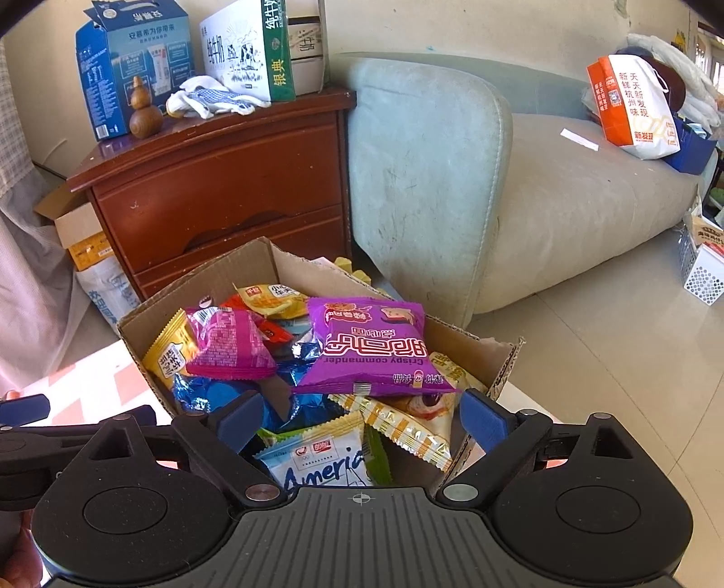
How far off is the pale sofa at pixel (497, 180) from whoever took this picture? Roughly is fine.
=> Its depth is about 34 cm.
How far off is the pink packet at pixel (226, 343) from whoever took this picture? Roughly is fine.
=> Its depth is about 23 cm.
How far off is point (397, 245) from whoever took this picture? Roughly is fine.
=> Its depth is about 54 cm.
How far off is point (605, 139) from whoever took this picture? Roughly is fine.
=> Its depth is about 86 cm.
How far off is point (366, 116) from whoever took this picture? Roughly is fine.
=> Its depth is about 47 cm.
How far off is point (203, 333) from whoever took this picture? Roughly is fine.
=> Its depth is about 24 cm.
